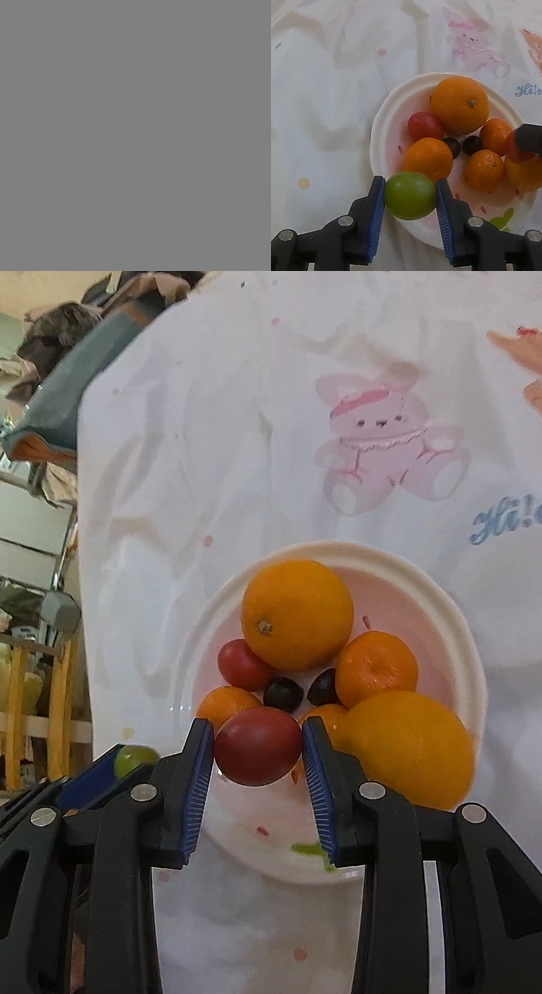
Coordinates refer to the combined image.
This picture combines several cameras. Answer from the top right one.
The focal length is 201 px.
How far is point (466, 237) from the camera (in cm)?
7.2
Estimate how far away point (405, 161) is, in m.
0.172
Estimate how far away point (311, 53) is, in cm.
21.0
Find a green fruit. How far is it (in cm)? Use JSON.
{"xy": [410, 200], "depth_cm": 10.9}
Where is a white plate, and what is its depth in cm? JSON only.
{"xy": [381, 116], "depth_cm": 18.6}
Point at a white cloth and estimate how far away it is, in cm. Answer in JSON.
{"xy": [330, 61], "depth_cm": 21.7}
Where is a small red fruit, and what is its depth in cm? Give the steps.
Pixel: (425, 126)
Endpoints: (407, 128), (441, 124)
Size in pixels = sqrt((441 - 407)^2 + (128 - 124)^2) = 34 px
Physical size ≈ 3.4 cm
Depth = focal length * physical size / size in pixels = 201 * 3.4 / 34 = 20.1 cm
